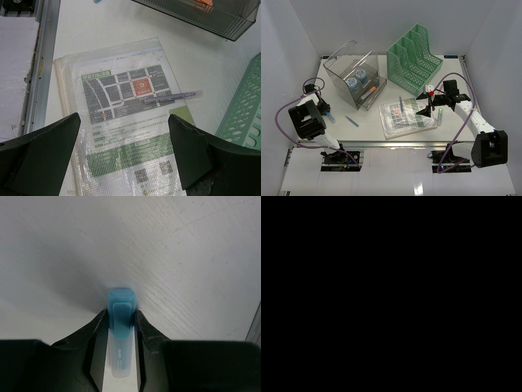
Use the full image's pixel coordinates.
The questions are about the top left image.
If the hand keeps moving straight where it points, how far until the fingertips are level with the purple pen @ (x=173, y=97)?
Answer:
5 inches
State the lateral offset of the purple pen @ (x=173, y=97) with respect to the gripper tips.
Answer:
right 4 inches
